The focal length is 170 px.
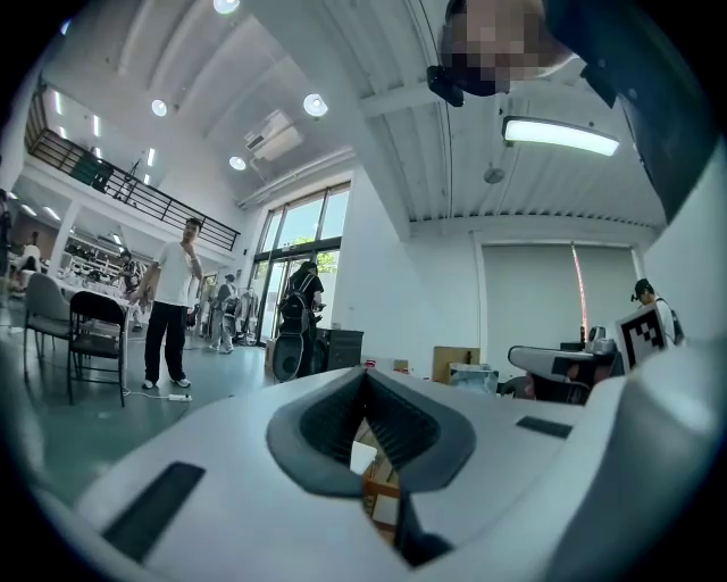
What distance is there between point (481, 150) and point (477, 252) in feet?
4.650

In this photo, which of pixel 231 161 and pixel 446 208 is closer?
pixel 446 208

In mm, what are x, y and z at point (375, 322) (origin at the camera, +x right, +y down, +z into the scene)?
(201, 528, 2653)

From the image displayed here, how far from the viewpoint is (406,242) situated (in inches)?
108.34

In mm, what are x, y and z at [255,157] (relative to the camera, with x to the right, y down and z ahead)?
(-3248, -3974, 3921)

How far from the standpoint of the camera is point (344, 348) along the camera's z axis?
1.922 metres

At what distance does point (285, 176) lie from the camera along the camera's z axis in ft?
14.092

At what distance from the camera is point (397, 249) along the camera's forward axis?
2.791 m

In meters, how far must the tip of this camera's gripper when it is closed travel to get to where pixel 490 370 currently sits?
2.076

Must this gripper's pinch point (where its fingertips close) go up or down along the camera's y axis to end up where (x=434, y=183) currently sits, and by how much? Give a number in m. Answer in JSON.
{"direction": "up", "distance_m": 1.352}

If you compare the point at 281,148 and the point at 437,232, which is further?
the point at 281,148

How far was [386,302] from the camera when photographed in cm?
265.2

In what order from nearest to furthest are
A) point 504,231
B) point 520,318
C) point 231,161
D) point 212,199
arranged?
point 520,318
point 504,231
point 231,161
point 212,199

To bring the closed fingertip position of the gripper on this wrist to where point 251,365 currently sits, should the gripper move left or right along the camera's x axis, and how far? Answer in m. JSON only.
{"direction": "left", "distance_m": 1.944}

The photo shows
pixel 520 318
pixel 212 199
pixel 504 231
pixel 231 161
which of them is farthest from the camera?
pixel 212 199

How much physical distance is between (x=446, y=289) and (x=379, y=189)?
1.619m

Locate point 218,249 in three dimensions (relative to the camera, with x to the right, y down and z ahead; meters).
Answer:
(-4.901, -1.338, 4.767)

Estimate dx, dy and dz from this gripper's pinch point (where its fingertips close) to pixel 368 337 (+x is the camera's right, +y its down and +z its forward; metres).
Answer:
(0.087, 0.708, 2.527)

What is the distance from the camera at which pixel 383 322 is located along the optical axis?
8.534 feet

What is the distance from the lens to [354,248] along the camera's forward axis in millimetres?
3147

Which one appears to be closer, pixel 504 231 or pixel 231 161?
pixel 504 231

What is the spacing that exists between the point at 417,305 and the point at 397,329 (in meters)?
0.466

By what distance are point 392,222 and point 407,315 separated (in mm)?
1381

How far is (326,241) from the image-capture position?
382.9cm

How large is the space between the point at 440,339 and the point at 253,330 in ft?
15.187

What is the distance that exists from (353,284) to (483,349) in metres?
2.211

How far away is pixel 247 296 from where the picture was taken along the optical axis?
413.8 centimetres
